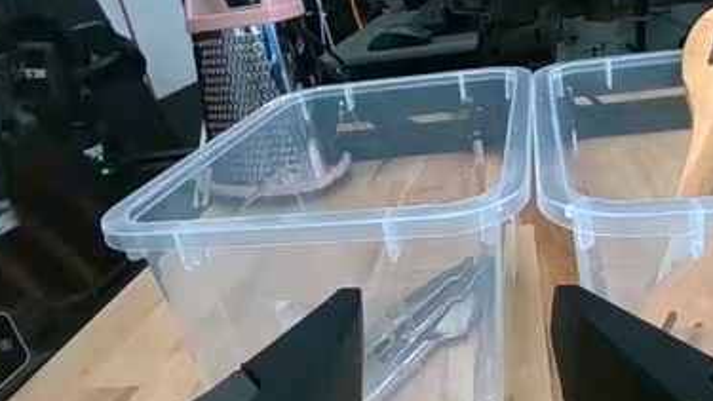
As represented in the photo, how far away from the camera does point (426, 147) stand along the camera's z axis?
447 millimetres

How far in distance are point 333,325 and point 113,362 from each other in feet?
1.368

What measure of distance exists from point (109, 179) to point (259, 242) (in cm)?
79.4

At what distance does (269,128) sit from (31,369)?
9.80 inches

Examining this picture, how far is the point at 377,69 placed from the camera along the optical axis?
3.437 ft

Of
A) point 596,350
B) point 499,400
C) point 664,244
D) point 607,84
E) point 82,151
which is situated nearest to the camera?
point 596,350

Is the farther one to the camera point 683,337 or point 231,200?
point 231,200

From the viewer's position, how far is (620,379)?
0.253 ft

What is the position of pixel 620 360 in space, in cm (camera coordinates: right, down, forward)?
(3.4, 2.1, 7.7)

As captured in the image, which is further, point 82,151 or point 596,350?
point 82,151

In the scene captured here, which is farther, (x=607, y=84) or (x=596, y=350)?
(x=607, y=84)

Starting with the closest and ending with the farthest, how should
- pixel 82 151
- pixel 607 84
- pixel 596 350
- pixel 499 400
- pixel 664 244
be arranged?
pixel 596 350, pixel 664 244, pixel 499 400, pixel 607 84, pixel 82 151

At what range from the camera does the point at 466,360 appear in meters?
0.244

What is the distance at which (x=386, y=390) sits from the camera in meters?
0.261

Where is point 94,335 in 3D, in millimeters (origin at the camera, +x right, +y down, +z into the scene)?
(-204, 105, 495)

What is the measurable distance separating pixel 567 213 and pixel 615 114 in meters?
0.250

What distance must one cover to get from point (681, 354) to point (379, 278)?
0.495 feet

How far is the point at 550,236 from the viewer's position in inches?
19.58

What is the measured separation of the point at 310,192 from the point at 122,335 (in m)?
0.187

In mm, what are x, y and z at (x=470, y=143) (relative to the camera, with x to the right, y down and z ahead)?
(82, -41, 436)

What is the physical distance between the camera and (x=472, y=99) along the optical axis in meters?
0.420

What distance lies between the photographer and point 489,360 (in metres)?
0.244

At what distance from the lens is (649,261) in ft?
0.629
